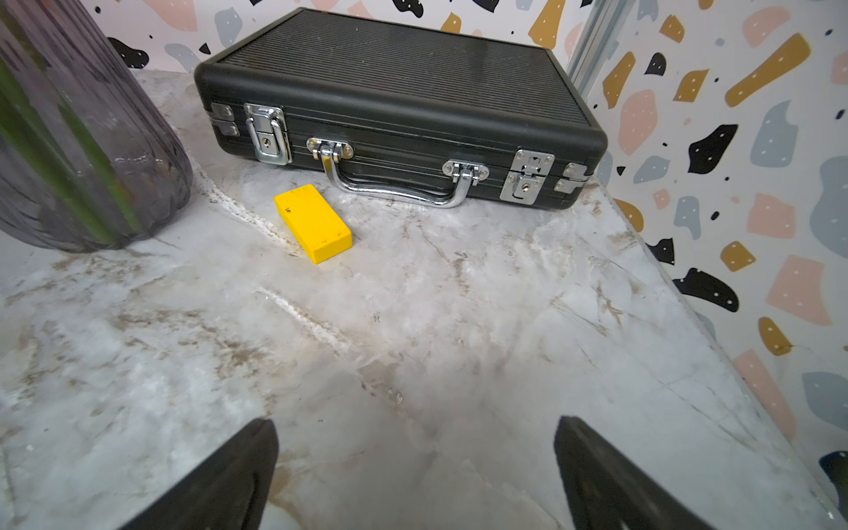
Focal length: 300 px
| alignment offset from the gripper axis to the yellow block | left: 0.066 m, up: 0.016 m |
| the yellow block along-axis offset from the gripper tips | 0.124 m |
